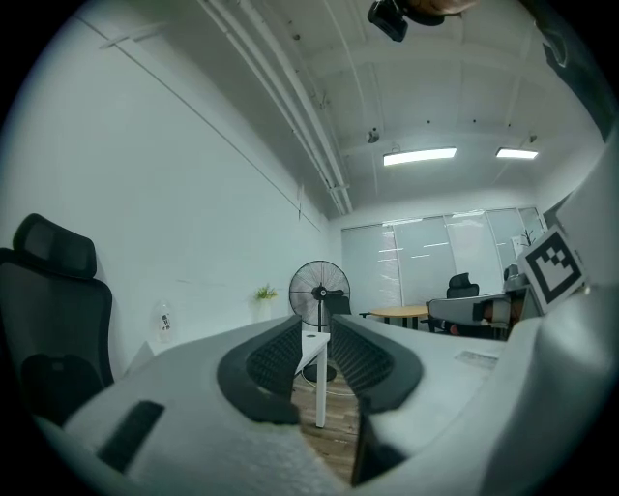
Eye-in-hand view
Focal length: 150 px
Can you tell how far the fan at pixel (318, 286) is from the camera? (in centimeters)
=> 174.1 centimeters
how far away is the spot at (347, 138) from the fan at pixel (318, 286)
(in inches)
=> 107.2 inches
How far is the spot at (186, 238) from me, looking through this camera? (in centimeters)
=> 67.4 centimeters
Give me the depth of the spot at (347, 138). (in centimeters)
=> 239.4 centimeters
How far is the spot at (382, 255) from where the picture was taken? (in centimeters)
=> 266.5 centimeters
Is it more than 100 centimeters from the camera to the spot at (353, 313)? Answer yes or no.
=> yes
